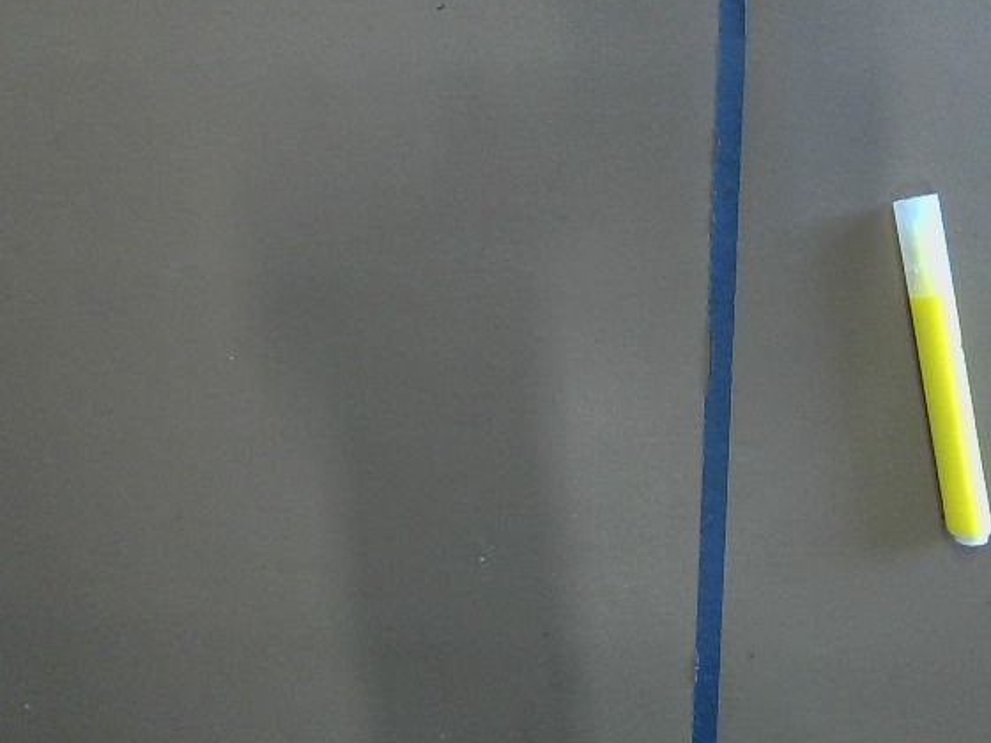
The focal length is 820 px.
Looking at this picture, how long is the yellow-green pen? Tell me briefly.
The real-world length of the yellow-green pen comes to approximately 5.2 in.
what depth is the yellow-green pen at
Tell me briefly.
The depth of the yellow-green pen is 11.8 in.
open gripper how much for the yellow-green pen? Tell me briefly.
The true width of the yellow-green pen is 0.6 in.
